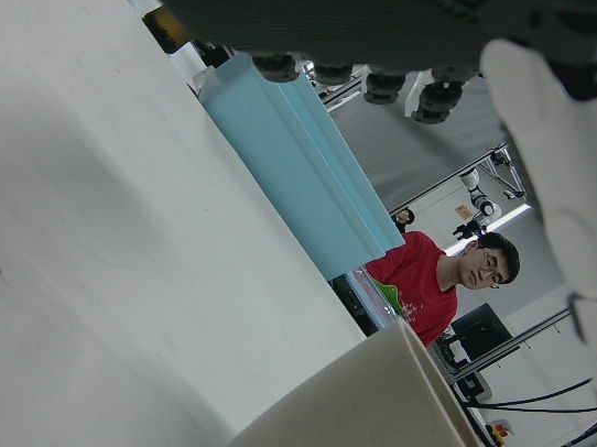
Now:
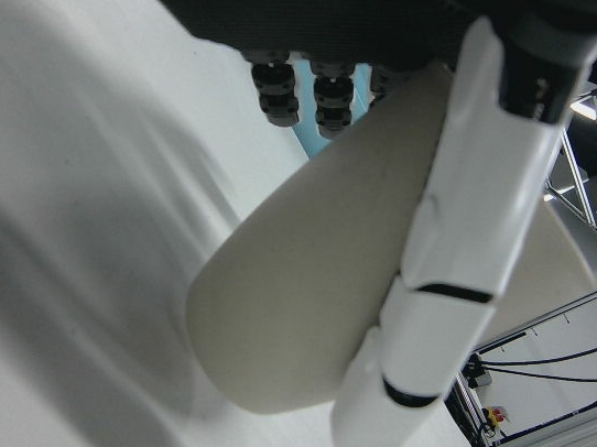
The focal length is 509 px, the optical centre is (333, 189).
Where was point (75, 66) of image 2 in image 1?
[152, 304]
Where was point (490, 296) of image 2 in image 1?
on the gripper
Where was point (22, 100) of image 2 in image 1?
[140, 366]
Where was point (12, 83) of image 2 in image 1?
[131, 356]
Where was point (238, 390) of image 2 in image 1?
out of view
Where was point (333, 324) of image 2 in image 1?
out of view
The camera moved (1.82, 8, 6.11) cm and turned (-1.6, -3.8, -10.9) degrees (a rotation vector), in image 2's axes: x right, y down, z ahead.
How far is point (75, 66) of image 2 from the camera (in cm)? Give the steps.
Match in image 1: (152, 304)
Lens distortion: small
With the camera's turn undone = (152, 304) rotated by (1.6, 3.8, 10.9) degrees = (173, 255)
Disparity in y = 255 - 66 = 189 px
Pixels from centre = 255 - 189 = 66 px
Depth = (focal length · move down - pixels from centre · move ahead) / disparity = (509 · 8 - 66 · 6.11) / 189 = (4072 - 403.26) / 189 = 3668.74 / 189 = 19.4 cm
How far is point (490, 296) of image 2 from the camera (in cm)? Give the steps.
Match in image 1: it moves with the camera, so can't triangulate
Depth ≈ 8.5 cm
